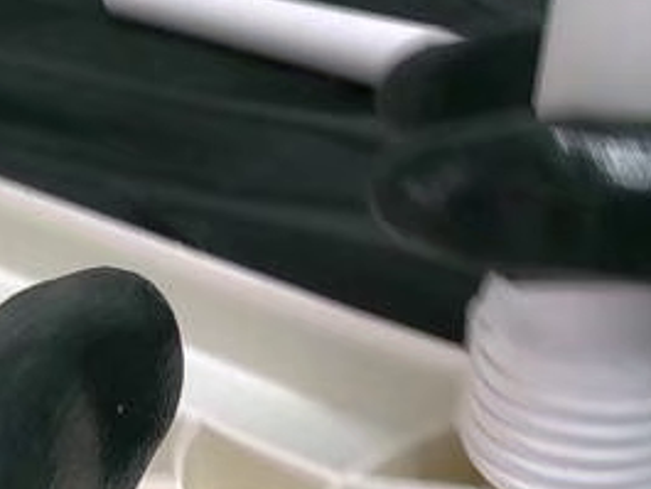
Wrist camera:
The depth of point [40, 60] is 501 mm.
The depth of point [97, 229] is 284 mm.
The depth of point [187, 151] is 433 mm.
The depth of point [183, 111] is 461 mm.
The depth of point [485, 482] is 235 mm.
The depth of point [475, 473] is 238 mm.
